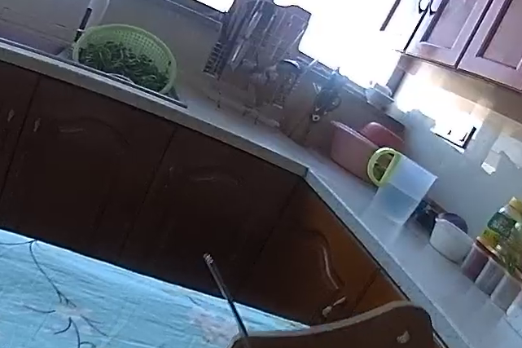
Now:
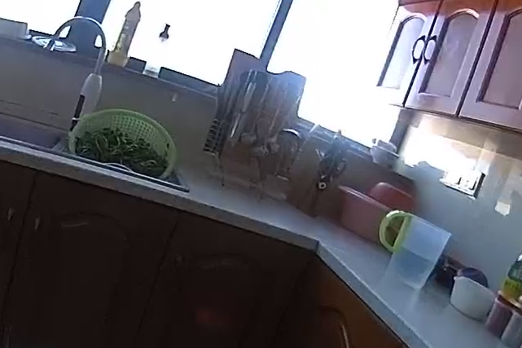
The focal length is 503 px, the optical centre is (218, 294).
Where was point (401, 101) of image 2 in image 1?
[402, 47]
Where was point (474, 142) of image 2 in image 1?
[469, 95]
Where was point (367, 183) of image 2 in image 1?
[360, 121]
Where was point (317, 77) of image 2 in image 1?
[322, 14]
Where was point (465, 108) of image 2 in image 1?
[464, 61]
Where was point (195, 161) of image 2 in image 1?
[194, 81]
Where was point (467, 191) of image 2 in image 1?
[457, 141]
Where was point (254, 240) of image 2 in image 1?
[246, 160]
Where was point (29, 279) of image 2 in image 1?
[23, 180]
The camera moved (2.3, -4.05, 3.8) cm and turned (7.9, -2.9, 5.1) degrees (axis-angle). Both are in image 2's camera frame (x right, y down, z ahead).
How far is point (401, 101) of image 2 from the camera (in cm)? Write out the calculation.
In image 1: (402, 47)
Lens distortion: too large to triangulate
Depth by eye: about 152.3 cm
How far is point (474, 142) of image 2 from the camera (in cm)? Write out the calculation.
In image 1: (469, 95)
Lens distortion: too large to triangulate
Depth by eye: about 149.8 cm
